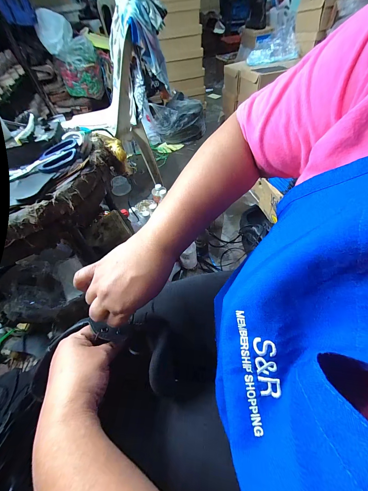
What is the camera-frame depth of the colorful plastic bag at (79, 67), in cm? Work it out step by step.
Edges: (77, 35), (99, 100)
Real size across the line of sight ≈ 44.7 cm
Size in pixels = sqrt((99 - 77)^2 + (100 - 35)^2) = 69 px
Focal length ≈ 210 px
Depth = focal length * real size / size in pixels = 210 * 44.7 / 69 = 136.0 cm
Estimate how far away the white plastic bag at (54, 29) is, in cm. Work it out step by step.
Edges: (54, 11), (54, 55)
Real size across the line of sight ≈ 26.7 cm
Size in pixels = 55 - 11 = 44 px
Depth = focal length * real size / size in pixels = 210 * 26.7 / 44 = 127.4 cm
